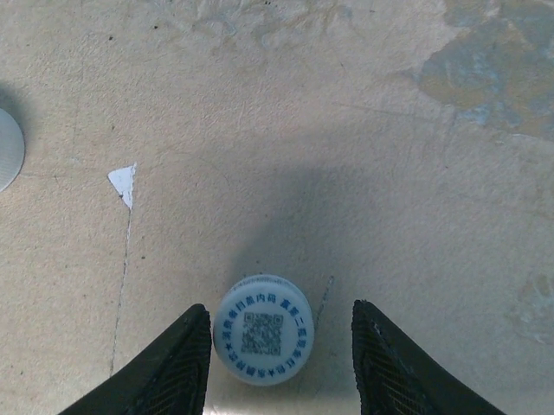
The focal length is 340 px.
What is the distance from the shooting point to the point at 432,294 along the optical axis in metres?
0.110

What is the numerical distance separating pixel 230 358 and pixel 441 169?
89mm

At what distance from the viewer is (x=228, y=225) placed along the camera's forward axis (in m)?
0.111

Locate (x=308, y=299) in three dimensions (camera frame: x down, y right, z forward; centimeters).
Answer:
(3.0, 1.0, 10.9)

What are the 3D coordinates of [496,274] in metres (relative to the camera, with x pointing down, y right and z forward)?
(0.023, 0.072, 0.110)

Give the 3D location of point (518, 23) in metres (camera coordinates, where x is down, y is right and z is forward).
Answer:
(-0.063, 0.083, 0.116)

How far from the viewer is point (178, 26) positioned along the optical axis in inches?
4.53

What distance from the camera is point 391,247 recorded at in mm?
111

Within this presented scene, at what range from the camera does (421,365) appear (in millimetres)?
60

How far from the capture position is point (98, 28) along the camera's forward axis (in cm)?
11.5

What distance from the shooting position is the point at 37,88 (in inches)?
4.47

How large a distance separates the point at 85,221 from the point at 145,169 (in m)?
0.026

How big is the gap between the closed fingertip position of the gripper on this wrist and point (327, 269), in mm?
24

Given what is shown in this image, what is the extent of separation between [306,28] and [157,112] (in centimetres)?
5.8

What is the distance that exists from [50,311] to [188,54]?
0.316 ft

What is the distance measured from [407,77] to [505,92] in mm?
34

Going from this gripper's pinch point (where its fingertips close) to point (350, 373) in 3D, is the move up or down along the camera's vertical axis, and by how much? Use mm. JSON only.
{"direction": "down", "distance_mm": 21}

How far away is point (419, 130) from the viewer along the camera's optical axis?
0.371 feet

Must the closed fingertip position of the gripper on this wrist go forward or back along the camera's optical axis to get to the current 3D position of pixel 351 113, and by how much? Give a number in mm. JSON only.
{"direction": "forward", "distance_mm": 18}

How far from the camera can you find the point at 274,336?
0.096 meters

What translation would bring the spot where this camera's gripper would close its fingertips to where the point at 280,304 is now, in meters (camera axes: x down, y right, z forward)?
(-0.004, 0.000, 0.001)
